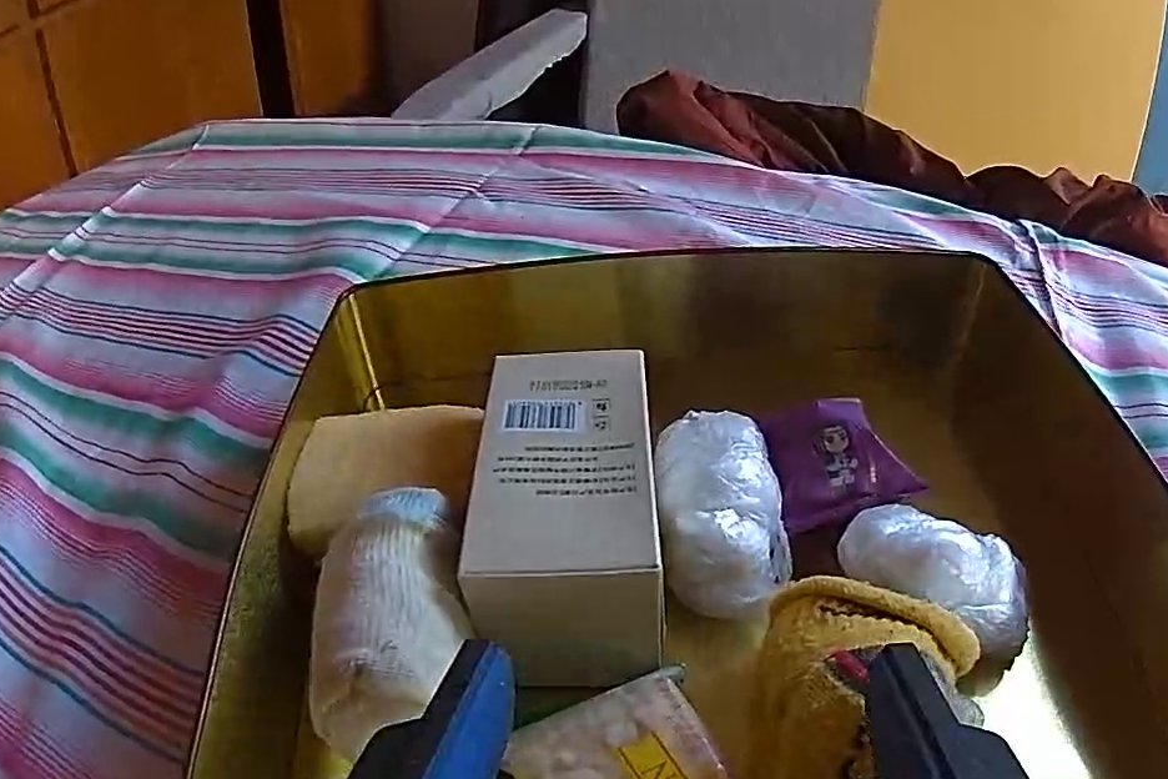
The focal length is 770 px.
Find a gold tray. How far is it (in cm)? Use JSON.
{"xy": [1143, 699], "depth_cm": 21.4}
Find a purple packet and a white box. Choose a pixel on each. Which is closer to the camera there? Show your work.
Purple packet: pixel (831, 467), depth ≈ 24.8 cm
White box: pixel (562, 547), depth ≈ 18.7 cm
Compare the depths: 18.7 < 24.8
Closer: white box
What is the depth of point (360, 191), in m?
0.459
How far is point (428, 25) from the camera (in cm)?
118.5
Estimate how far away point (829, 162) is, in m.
0.559
